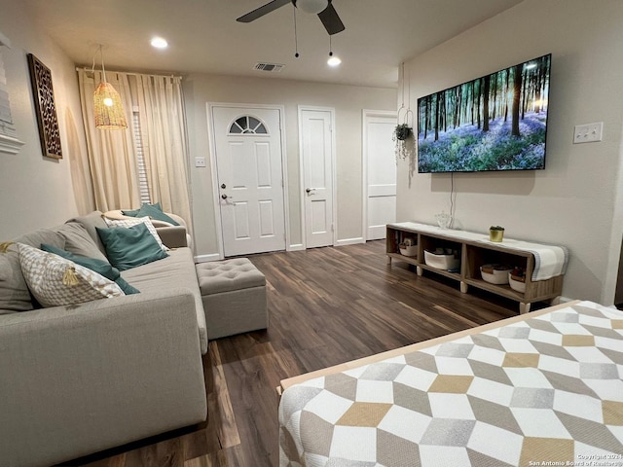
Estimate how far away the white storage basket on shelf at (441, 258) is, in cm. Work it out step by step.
Opposite edges: (424, 258), (460, 261)
Physical size: about 36.3 cm
Size in pixels = sqrt((460 - 424)^2 + (261 - 258)^2) = 36 px
Focal length: about 330 px
Depth = focal length * physical size / size in pixels = 330 * 36.3 / 36 = 332.7 cm
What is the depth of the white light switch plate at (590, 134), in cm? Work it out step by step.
Opposite edges: (573, 134), (602, 131)
Physical size: about 21.2 cm
Size in pixels = sqrt((602 - 573)^2 + (134 - 131)^2) = 29 px
Depth = focal length * physical size / size in pixels = 330 * 21.2 / 29 = 241.2 cm
